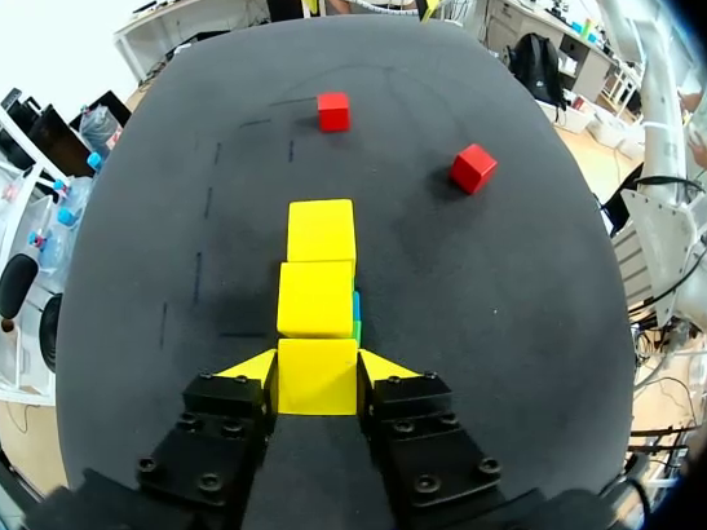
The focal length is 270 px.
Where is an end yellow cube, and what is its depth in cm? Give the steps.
Pixel: (322, 225)
Edges: (288, 237), (354, 237)
Size in pixels = 354 − 288 = 66 px
Physical size ≈ 3.0 cm
Depth = focal length × physical size ÷ size in pixels = 270 × 3.0 ÷ 66 = 12.3 cm
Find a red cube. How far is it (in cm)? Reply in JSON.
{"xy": [474, 166], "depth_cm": 20.0}
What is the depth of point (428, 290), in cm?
19.4
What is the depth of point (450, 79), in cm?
30.5
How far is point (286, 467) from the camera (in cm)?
15.0
